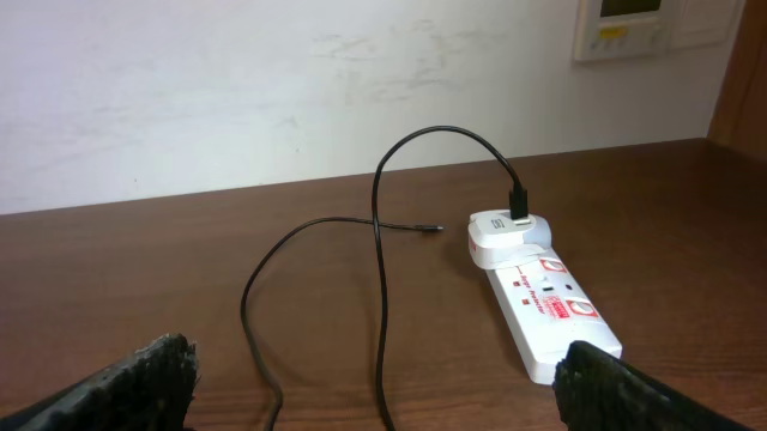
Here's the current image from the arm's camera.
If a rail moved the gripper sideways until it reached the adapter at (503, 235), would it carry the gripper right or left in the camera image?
right

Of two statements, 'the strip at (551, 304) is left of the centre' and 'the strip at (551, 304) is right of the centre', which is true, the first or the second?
the second

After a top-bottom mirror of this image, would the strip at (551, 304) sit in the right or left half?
right

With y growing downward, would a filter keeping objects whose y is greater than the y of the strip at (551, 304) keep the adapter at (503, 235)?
no

